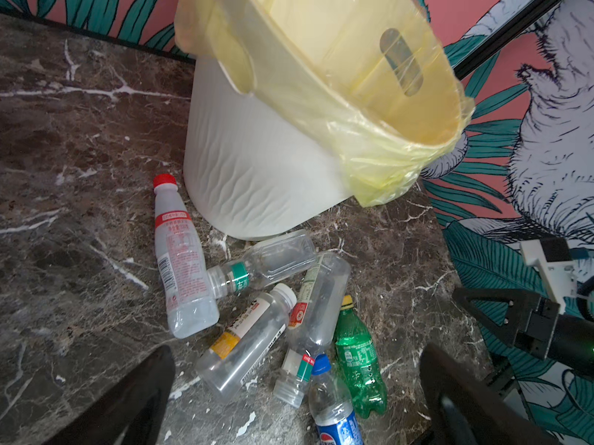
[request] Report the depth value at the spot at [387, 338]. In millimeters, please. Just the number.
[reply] 493
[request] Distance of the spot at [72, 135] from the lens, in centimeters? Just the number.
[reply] 33.6
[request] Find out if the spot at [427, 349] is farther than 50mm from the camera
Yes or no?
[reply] yes
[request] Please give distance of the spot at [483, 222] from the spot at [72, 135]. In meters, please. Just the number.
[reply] 0.900
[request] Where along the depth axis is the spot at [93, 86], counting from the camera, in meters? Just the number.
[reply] 0.369
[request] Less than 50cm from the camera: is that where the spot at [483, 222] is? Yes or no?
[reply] no
